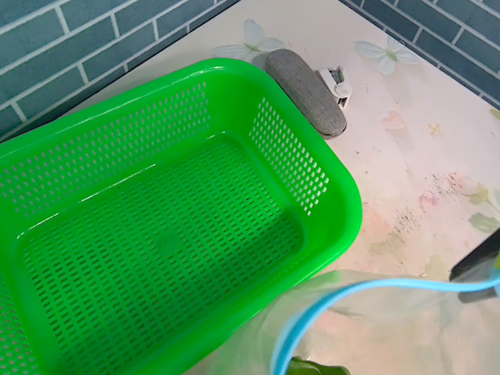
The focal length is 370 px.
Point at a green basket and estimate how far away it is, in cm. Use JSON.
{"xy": [105, 241], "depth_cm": 41.7}
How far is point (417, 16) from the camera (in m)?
0.662
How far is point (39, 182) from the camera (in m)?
0.385
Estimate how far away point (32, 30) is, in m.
0.403
